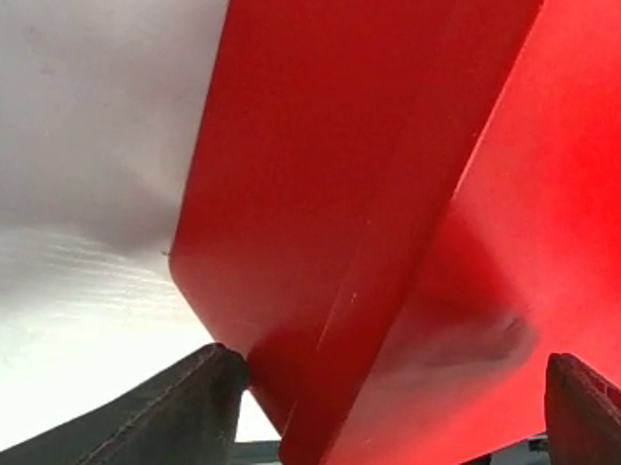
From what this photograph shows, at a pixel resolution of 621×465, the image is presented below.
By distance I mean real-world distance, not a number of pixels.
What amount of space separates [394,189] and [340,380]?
3.5cm

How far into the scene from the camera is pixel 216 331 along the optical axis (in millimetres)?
161

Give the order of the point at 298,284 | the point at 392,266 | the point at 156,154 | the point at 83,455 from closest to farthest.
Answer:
the point at 83,455, the point at 392,266, the point at 298,284, the point at 156,154

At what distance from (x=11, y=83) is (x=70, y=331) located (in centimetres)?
6.3

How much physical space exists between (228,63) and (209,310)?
50 millimetres

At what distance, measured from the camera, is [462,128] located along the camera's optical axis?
0.099 m

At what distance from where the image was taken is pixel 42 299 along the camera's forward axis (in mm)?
164

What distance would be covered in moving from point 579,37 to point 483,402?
0.271 feet

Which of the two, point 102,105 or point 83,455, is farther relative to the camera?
point 102,105

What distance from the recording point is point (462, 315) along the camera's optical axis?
12.4 centimetres

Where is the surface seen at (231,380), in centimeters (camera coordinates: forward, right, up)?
(14.5, -1.4, -2.8)

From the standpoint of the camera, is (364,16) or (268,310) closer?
(364,16)

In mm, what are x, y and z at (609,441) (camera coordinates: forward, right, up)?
(93, 39, -27)

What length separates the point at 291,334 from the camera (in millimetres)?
136

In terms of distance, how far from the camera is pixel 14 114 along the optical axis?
13.5cm

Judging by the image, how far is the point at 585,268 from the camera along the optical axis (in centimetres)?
13.8

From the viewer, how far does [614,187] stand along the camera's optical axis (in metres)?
0.125

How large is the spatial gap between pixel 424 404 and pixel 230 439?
1.47 inches

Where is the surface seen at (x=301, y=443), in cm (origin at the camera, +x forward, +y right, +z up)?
(13.6, -0.1, -3.8)

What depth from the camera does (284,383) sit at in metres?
0.140

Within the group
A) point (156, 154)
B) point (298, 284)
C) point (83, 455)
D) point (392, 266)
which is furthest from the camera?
point (156, 154)

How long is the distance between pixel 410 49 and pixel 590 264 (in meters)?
0.059
